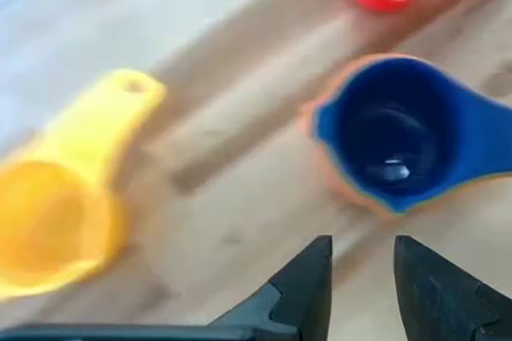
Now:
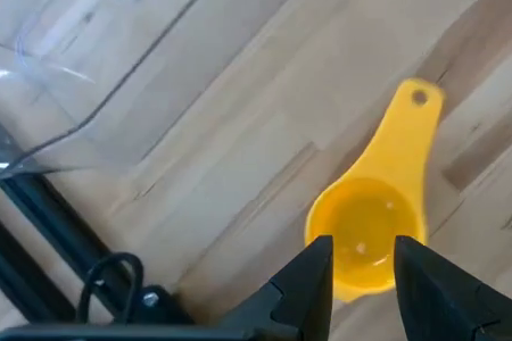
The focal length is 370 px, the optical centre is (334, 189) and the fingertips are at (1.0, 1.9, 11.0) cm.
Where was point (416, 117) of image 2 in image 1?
[121, 105]
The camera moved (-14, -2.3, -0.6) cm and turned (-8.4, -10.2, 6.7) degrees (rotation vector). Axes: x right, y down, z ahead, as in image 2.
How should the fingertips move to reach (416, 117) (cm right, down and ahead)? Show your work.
In image 1: (121, 105)
Lens distortion: small
Without the rotation = (121, 105) rotated by (8.4, 10.2, -6.7) degrees = (184, 76)
Parallax in x = 184 - 416 = -232 px
Pixels from centre = 184 - 334 = -150 px
Depth = (focal length × move right - pixels from centre × move ahead) / parallax = (370 × (-14) - (-150) × (-0.6)) / (-232) = (-5180 - 90) / (-232) = -5270 / (-232) = 22.7 cm
Right of the camera = (x - centre x) × depth / focal length = (416 - 334) × 22.7 / 370 = 5.0 cm
Down from the camera = (y - centre y) × depth / focal length = (117 - 189) × 22.7 / 370 = -4.4 cm
From the fingertips = (right, down, depth) - fingertips = (5.0, -4.4, 22.7) - (1.0, 1.9, 11.0) = (4.0, -6.3, 11.7) cm
Would the fingertips close on that exact spot? no
